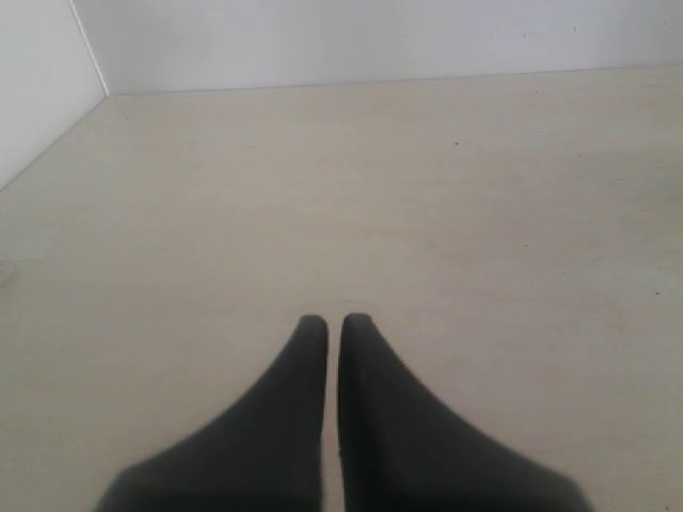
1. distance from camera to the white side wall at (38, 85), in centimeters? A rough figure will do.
61 cm
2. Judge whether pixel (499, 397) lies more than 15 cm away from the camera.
Yep
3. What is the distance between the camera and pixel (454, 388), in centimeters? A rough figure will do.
29 cm
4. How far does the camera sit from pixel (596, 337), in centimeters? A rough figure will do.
30 cm
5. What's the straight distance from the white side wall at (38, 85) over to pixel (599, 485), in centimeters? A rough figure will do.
66 cm
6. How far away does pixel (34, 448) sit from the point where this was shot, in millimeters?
296 mm
